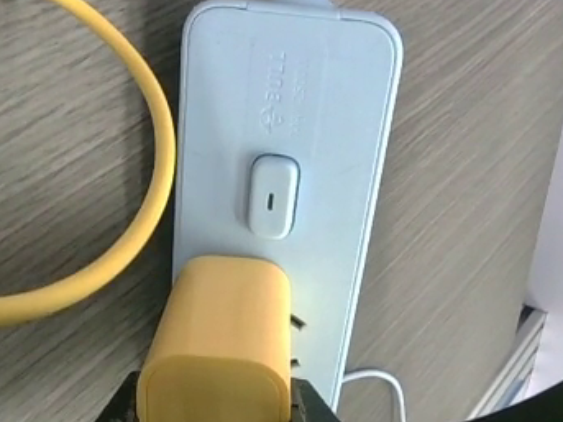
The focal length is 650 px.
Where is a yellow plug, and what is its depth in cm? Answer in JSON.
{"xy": [217, 373], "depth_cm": 11.2}
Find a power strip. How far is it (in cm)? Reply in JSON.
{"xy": [289, 74], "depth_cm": 12.5}
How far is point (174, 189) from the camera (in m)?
0.15
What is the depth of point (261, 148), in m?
0.13
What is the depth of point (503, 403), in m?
0.55
